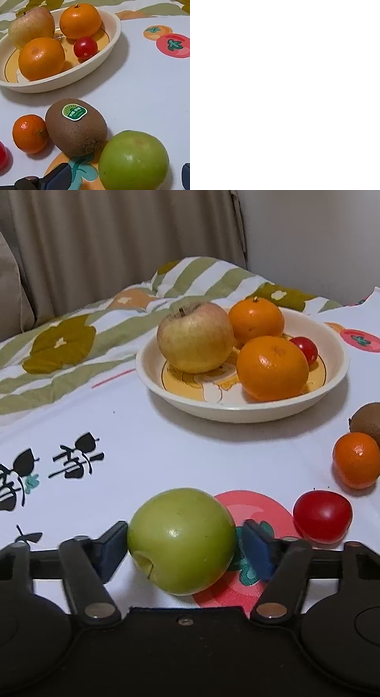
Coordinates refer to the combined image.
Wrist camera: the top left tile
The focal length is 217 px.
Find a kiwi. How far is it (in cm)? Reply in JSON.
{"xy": [76, 131], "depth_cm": 17.0}
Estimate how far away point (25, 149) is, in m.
0.185
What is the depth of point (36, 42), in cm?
23.2
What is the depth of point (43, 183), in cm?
9.7
